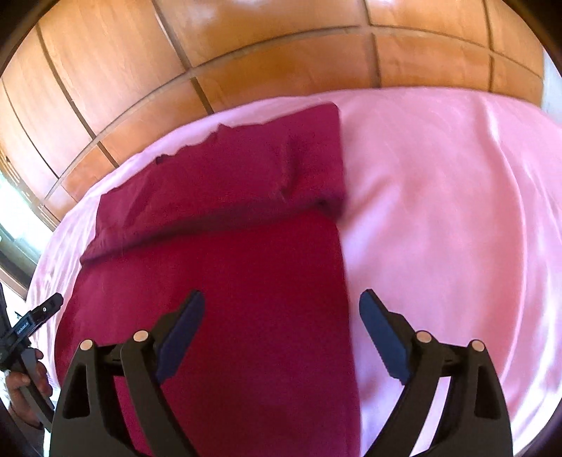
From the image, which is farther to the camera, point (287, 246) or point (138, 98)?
point (138, 98)

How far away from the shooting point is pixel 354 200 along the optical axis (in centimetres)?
17.6

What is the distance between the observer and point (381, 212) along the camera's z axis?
162 millimetres

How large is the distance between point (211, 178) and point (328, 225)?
13.9cm

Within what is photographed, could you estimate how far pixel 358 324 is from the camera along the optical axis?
4.86 inches

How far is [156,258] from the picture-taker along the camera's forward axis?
0.202 meters

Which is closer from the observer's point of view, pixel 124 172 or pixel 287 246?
pixel 287 246

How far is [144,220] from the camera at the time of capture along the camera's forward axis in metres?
0.229

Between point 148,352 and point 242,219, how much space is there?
0.467ft

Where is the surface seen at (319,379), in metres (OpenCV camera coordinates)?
(0.022, 0.084, 0.109)

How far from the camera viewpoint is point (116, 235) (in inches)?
9.27

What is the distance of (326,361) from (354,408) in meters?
0.037

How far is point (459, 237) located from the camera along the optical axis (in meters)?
0.128

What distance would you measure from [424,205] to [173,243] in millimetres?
239

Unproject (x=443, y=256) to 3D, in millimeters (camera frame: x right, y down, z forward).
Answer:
(118, 13, 126)

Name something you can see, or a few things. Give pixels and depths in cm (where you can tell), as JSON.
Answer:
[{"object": "bright window", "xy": [14, 211]}, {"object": "pink sheet", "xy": [439, 211], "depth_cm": 14.6}]

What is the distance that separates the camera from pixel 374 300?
3.72 inches

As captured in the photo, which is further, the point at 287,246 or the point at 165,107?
the point at 165,107
